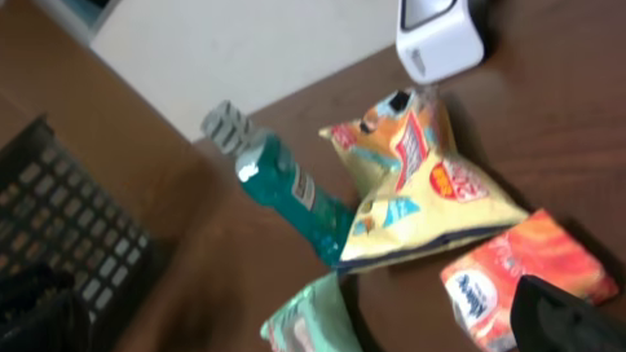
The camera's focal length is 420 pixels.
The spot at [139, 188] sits 1023 millimeters from the camera.
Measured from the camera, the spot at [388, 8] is 613 millimeters away.
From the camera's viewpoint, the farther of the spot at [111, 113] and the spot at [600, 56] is the spot at [111, 113].
